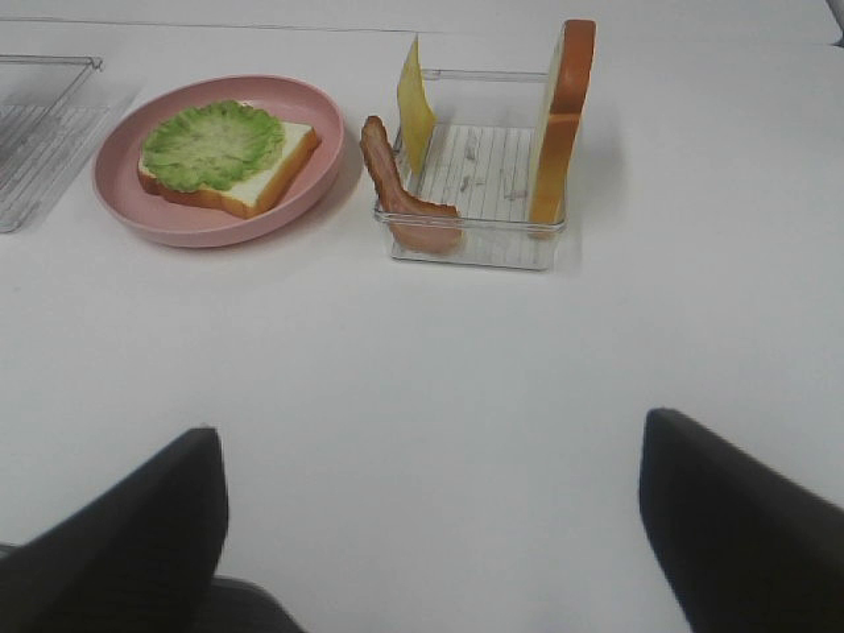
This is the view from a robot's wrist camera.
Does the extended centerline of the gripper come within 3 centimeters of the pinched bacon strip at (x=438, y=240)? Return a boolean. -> False
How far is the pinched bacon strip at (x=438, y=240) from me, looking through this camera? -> ~46.6 centimeters
